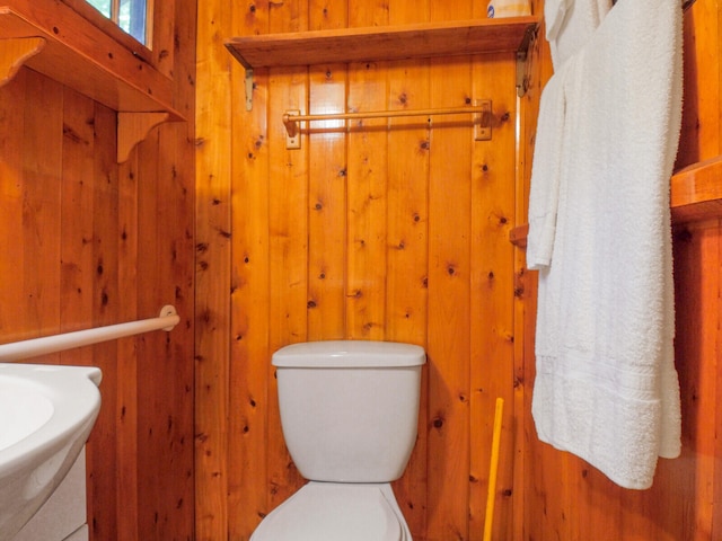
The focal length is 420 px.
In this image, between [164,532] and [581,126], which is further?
[164,532]

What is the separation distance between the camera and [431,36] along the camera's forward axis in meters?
1.23

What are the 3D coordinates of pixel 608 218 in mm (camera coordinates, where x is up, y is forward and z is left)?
(85, 672, -399)

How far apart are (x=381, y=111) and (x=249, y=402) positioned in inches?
42.3

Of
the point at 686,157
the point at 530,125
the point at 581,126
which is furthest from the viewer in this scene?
the point at 530,125

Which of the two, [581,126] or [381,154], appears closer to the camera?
[581,126]

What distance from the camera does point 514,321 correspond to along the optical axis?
1.33 metres

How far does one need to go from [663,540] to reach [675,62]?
721 mm

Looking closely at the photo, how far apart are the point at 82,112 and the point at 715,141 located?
48.0 inches

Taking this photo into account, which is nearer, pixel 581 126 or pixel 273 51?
pixel 581 126

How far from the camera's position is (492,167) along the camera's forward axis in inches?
52.6

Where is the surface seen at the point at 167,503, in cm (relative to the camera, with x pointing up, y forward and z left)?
(-73, 131, 61)

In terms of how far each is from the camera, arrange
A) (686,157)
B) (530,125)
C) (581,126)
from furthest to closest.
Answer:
(530,125) > (581,126) > (686,157)

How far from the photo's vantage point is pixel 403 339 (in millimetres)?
1364

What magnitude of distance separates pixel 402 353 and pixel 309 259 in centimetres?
45

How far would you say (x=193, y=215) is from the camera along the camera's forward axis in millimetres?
1452

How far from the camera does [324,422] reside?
47.7 inches

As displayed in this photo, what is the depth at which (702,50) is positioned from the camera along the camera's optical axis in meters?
0.60

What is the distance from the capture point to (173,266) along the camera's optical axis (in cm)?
134

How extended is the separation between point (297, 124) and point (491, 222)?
2.36 ft

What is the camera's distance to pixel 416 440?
4.41 ft

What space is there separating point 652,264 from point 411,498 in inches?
43.3

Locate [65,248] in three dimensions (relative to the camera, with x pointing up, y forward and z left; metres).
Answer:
(0.05, 0.93, 0.66)
